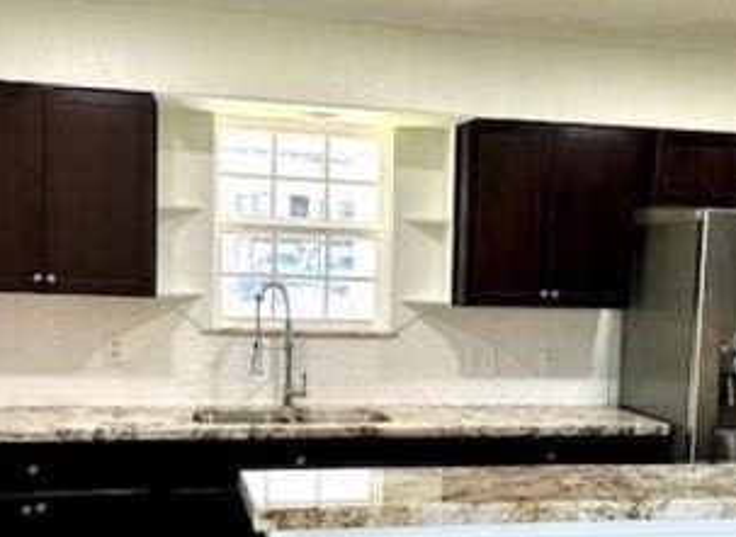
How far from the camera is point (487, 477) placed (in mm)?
2280

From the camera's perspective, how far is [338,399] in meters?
4.63

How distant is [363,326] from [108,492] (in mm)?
1288

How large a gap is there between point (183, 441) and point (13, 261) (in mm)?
925

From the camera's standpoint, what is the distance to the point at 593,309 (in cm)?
478

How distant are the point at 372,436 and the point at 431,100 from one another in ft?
4.56

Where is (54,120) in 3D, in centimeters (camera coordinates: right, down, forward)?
(-115, -54, 421)

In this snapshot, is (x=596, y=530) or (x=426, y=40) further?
(x=426, y=40)

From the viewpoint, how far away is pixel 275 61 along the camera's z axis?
172 inches

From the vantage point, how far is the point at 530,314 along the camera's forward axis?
4809 mm

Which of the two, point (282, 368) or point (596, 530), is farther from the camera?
point (282, 368)

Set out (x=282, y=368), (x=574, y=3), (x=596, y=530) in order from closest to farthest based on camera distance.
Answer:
(x=596, y=530)
(x=574, y=3)
(x=282, y=368)

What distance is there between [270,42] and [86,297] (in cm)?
124

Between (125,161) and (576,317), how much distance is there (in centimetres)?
202

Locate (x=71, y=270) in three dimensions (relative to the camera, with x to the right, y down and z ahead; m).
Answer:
(-1.10, 0.02, 4.21)

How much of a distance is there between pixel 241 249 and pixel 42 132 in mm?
894

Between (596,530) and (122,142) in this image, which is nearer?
(596,530)

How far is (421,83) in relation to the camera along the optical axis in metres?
4.49

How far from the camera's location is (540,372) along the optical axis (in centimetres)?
481

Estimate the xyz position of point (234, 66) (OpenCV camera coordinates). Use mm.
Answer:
(-505, -767, 4352)

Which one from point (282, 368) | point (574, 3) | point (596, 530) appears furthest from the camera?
point (282, 368)

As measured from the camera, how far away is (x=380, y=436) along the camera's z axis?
409 centimetres

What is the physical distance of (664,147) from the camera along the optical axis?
4.57m
